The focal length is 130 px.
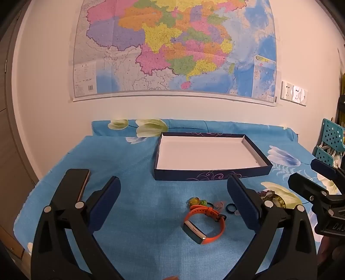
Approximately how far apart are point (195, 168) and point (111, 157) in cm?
23.1

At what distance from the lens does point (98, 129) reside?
19.68 inches

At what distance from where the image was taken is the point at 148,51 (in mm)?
397

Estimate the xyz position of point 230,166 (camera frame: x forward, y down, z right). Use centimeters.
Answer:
(31.9, 7.2, 14.9)

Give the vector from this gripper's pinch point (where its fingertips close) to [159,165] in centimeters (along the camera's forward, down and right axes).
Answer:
(18.9, 3.1, -3.4)

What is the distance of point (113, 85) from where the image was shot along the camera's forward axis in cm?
45.1

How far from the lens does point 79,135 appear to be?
54.2cm

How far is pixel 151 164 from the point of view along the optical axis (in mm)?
327

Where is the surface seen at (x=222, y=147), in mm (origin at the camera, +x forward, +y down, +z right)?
(403, 28, 157)

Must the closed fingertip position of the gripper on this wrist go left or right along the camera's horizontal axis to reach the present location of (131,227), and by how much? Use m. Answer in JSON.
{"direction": "left", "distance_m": 0.067}

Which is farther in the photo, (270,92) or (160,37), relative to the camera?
(270,92)

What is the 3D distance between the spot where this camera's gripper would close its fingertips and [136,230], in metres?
0.130

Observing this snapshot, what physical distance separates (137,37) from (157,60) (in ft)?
0.424

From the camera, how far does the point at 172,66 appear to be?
0.422 meters

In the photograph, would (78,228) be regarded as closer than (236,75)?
Yes

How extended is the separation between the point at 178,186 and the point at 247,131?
1.324 feet

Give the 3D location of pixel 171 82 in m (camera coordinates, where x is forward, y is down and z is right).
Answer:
(0.449, -0.206, -0.008)

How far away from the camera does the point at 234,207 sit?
0.685ft

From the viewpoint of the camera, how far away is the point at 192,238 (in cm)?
15.7

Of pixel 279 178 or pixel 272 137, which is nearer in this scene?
pixel 279 178

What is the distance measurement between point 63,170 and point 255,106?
0.720 meters

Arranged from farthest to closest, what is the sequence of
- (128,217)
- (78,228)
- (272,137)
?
(272,137)
(128,217)
(78,228)

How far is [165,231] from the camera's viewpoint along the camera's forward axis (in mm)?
171

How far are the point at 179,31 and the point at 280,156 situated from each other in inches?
22.27

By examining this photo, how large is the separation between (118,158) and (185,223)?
0.813 ft

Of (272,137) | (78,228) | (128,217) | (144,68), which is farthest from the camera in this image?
(272,137)

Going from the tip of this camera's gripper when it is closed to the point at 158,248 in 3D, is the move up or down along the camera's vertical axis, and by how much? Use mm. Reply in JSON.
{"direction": "down", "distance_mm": 124}
